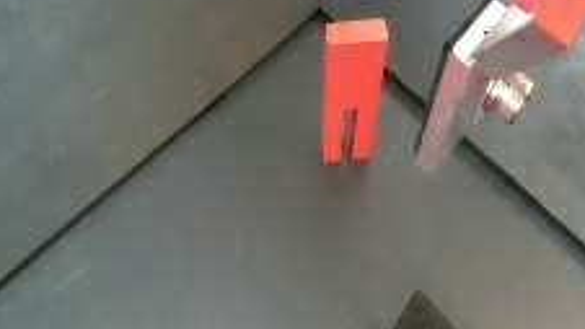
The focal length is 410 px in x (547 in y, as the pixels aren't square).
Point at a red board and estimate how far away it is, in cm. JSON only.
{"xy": [355, 53], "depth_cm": 26.3}
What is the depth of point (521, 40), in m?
0.093
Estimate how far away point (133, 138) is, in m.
0.323
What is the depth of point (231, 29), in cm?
36.2
